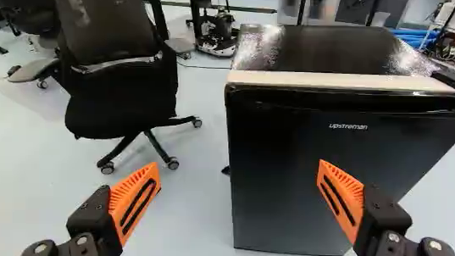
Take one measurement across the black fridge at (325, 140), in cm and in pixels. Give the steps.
Physical span ≈ 45.4 cm
Endpoints: (229, 139), (454, 142)
Span in pixels = √((454 - 229)² + (142 - 139)²) = 225 px
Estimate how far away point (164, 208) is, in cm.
99.9
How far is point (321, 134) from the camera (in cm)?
40.2
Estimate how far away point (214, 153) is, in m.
1.26
